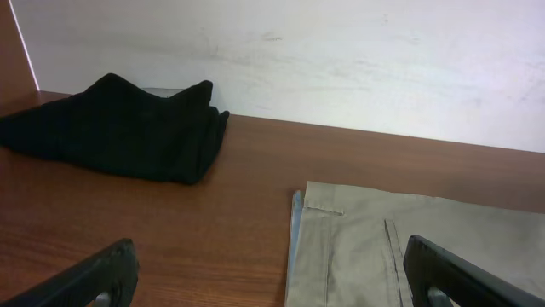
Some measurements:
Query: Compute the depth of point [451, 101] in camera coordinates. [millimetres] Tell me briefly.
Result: Point [451, 101] sits about 593mm away.
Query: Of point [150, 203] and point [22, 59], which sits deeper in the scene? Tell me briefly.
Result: Point [22, 59] is more distant.
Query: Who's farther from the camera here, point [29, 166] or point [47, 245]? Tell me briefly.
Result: It's point [29, 166].
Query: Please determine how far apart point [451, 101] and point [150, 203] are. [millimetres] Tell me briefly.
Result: Looks like 620mm.
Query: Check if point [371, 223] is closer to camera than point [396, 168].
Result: yes
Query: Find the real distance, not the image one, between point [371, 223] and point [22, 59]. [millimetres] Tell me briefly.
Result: Estimated: 773mm.
